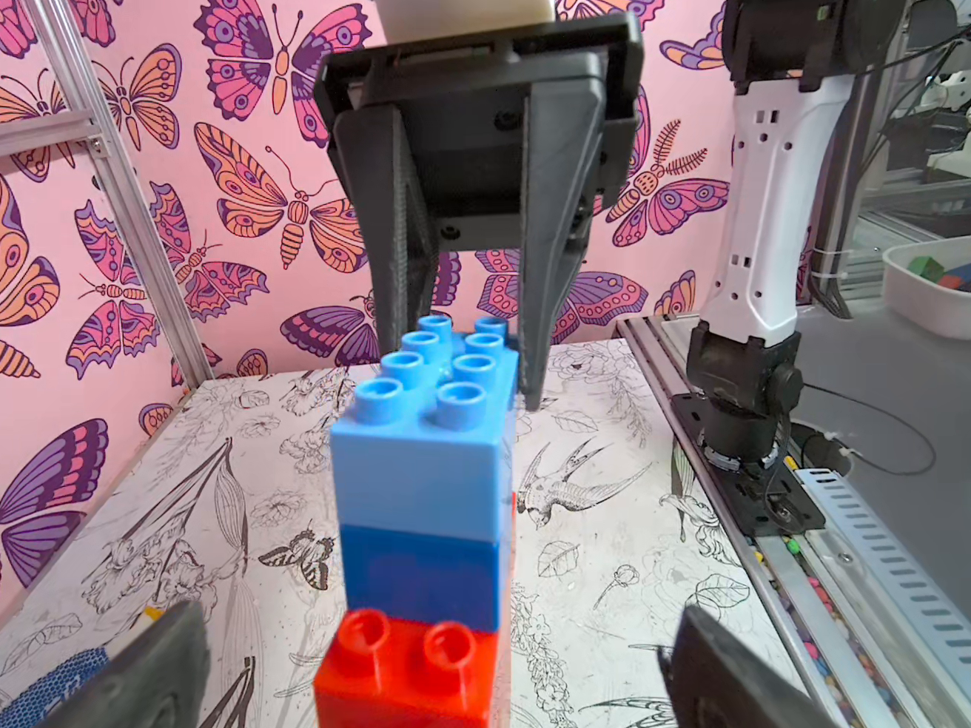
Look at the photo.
**Tell me the horizontal and vertical moves to align the end effector with the long light-blue brick near column 422, row 468. (in mm) Positive means right and up.**
[-3, 32]

**What translation, sideways and vertical only, points the jaws at the darker blue brick near column 422, row 575? (in mm) Count right and up as positive.**
[-4, 13]

**Tell me the distance from the camera to the darker blue brick near column 422, row 575. (in mm)**
91

**How far ahead, along the approach direction, is the long light-blue brick near column 422, row 468 from the gripper fingers? (in mm)**
5

